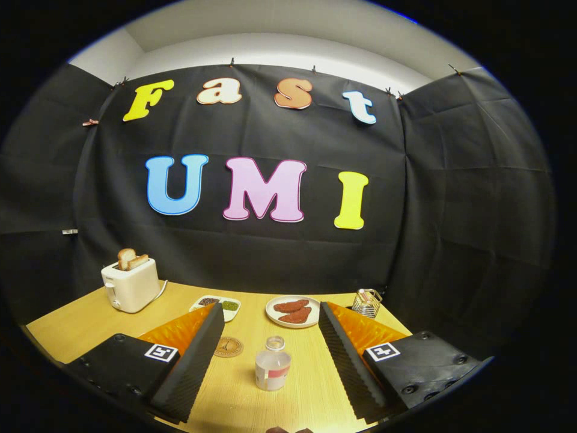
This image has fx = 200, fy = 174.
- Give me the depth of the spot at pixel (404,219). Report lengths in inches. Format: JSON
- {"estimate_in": 37.3}
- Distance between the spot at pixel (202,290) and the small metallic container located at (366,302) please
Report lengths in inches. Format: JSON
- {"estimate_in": 24.0}
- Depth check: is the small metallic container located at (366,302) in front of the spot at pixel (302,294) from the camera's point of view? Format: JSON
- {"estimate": true}
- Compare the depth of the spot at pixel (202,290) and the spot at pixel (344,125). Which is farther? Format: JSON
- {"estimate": "spot at pixel (344,125)"}
